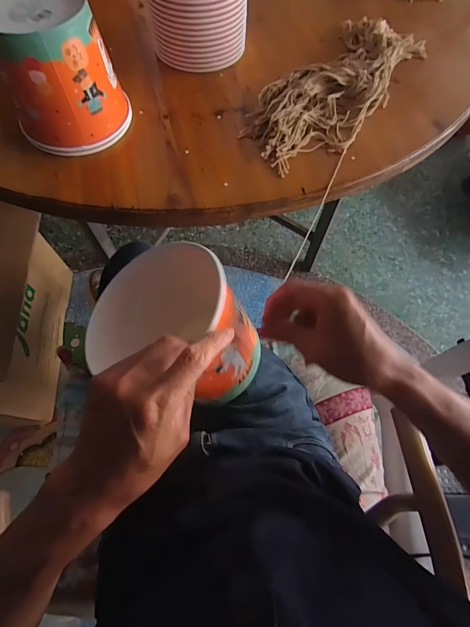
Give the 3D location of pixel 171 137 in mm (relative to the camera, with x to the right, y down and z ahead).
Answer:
(-97, -269, 491)

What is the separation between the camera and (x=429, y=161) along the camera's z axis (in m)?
1.47

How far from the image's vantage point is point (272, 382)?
46.0cm

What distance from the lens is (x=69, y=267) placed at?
48.70 inches

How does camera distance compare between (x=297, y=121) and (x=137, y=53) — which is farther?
(x=137, y=53)

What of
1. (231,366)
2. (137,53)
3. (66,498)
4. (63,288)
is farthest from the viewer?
(63,288)

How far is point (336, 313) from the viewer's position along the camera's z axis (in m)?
0.28

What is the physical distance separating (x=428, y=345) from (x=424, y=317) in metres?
0.11

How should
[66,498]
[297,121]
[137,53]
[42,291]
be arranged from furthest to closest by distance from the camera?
[42,291] → [137,53] → [297,121] → [66,498]

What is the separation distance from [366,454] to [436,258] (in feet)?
3.49

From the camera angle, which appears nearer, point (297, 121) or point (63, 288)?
point (297, 121)

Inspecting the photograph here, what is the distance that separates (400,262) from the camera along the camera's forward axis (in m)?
1.31

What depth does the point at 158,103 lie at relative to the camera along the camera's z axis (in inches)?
20.45

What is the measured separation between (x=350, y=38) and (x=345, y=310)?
590 mm

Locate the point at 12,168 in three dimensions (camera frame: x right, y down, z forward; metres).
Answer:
(-0.318, -0.208, 0.462)

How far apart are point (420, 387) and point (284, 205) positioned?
0.30m

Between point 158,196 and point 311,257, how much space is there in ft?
2.91

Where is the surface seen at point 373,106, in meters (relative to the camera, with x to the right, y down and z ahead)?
(0.222, -0.333, 0.517)

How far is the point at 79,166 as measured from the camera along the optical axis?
1.531ft

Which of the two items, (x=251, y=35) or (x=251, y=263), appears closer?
(x=251, y=35)

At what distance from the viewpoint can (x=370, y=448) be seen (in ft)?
1.87

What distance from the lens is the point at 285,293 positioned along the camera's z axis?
0.983 feet

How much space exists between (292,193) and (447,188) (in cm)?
140.2
